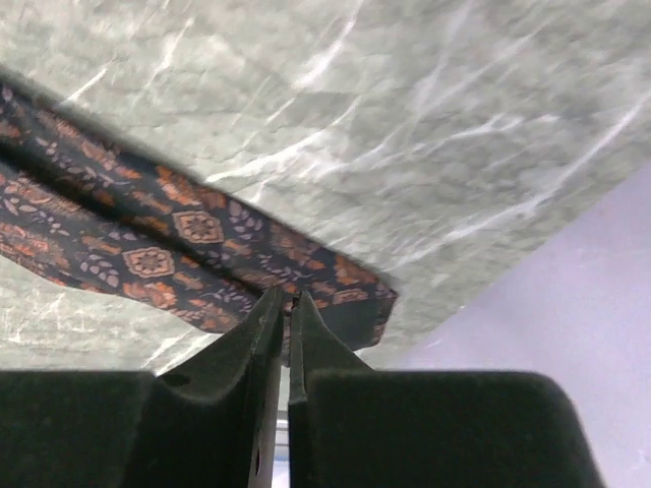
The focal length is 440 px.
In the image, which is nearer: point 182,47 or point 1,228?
point 182,47

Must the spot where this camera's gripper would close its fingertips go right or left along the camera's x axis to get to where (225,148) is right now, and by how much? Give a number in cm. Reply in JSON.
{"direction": "left", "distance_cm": 2.1}

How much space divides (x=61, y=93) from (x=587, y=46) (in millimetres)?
167

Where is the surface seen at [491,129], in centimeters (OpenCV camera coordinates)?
(6.2, -4.3, 16.7)

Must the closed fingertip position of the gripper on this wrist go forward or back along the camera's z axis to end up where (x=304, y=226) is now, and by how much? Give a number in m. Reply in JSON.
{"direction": "forward", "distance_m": 0.035}

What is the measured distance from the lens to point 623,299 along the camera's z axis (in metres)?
0.241

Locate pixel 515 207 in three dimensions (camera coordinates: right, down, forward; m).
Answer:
(0.085, -0.016, 0.203)

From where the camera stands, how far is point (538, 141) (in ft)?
0.578

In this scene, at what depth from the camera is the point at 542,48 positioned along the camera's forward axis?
14.6cm

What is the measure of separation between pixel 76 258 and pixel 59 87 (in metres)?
0.066

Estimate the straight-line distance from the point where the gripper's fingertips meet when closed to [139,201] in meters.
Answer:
0.062

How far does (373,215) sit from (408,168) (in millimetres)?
26

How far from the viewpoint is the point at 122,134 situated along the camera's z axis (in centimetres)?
13.6

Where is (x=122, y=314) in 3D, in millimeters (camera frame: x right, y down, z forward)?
(-94, 33, 200)

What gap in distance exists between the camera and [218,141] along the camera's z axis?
145 millimetres

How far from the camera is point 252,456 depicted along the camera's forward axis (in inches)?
2.36

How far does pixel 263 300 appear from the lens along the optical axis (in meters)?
0.130

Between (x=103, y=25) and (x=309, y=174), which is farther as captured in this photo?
(x=309, y=174)

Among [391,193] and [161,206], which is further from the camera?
[391,193]

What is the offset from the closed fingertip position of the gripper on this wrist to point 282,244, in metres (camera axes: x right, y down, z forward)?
(-0.005, -0.018, 0.035)

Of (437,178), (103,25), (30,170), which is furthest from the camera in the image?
(437,178)

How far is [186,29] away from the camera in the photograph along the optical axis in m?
0.118

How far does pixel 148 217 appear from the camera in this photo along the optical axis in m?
0.159

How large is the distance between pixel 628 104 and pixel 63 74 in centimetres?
19.6

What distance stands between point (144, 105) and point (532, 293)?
0.739ft

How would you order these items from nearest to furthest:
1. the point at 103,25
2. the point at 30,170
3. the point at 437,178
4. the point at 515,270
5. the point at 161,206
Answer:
the point at 103,25
the point at 30,170
the point at 161,206
the point at 437,178
the point at 515,270
